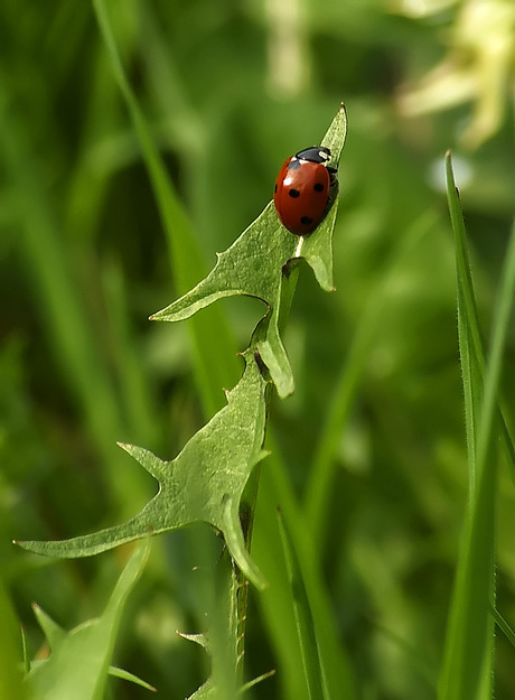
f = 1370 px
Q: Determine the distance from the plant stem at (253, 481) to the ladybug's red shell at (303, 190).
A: ~2.7 centimeters
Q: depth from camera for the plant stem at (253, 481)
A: ~10.3 centimeters
